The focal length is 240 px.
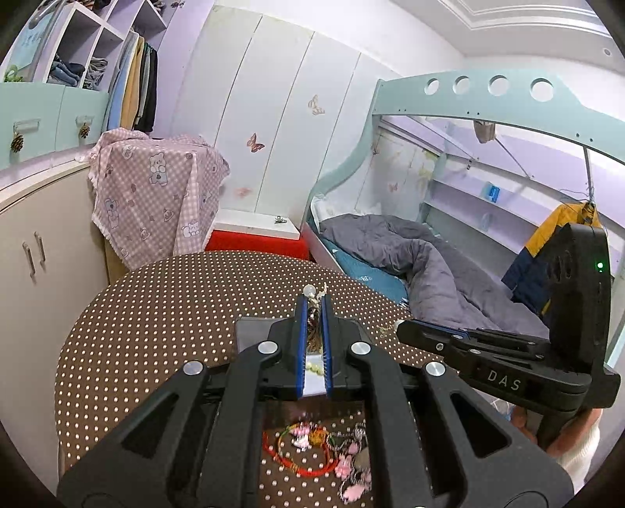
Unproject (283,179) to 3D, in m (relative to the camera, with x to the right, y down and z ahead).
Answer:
(-0.213, -0.442, 1.659)

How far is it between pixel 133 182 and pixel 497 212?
2181 millimetres

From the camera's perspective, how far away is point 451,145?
1831mm

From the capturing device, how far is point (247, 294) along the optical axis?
357 mm

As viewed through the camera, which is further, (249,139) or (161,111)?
(249,139)

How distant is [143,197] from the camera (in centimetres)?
76.7

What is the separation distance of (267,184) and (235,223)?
40.0cm

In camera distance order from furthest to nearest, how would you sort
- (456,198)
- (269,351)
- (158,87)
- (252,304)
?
(456,198) > (158,87) > (252,304) > (269,351)

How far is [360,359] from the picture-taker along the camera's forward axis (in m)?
0.072

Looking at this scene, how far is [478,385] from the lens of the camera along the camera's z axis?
0.088 m

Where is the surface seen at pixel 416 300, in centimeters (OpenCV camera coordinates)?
(42.3, 23.8, 91.1)

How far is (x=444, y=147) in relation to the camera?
1.896 m

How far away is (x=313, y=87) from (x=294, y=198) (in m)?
0.825

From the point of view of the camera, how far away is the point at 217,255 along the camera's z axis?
0.433 m

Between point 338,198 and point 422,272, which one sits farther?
point 338,198

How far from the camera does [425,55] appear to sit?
1.486 meters

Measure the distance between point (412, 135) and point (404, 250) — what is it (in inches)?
45.65

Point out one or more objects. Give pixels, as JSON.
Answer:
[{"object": "red cord bracelet", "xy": [296, 457]}]
